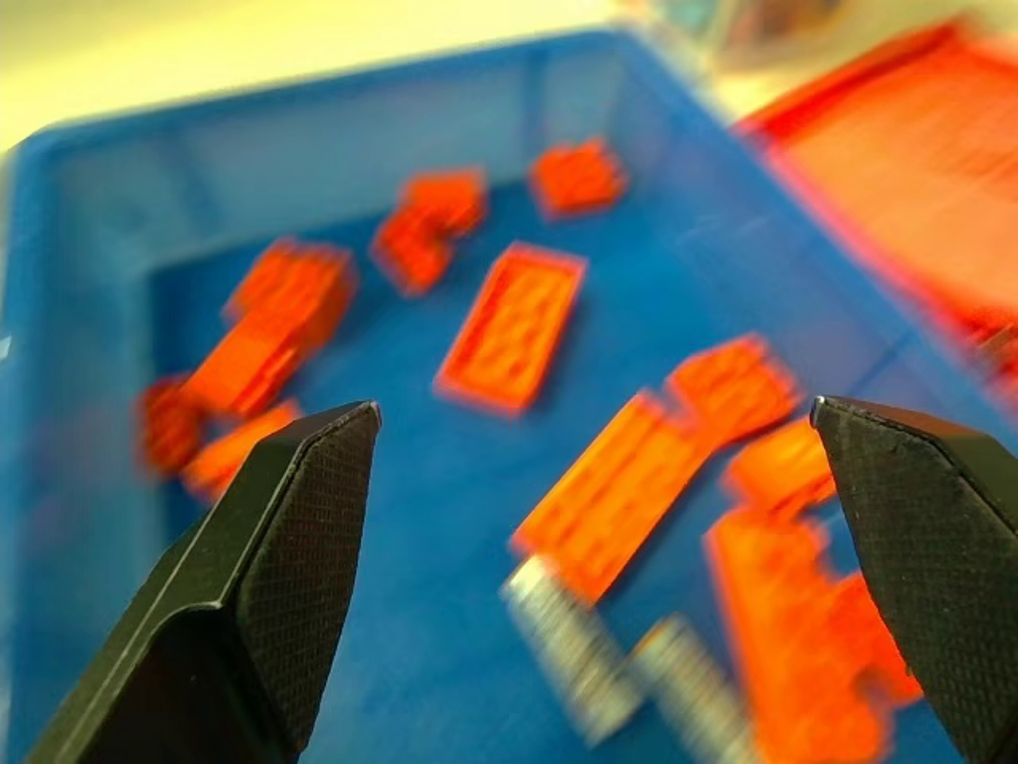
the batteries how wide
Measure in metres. ~0.019 m.
